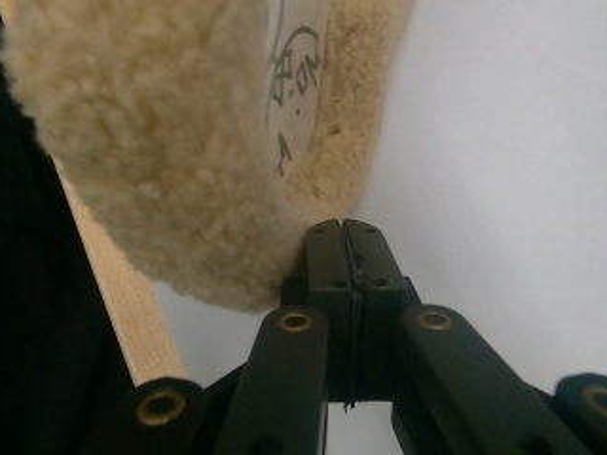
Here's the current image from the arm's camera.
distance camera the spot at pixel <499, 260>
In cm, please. about 16.6 centimetres
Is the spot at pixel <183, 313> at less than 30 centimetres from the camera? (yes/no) yes
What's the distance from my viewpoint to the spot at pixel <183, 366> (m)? about 0.148 metres
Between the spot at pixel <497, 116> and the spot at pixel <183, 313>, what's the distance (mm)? about 160 millimetres
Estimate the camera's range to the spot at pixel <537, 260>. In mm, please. about 168 millimetres
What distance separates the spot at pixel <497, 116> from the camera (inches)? about 7.3 inches
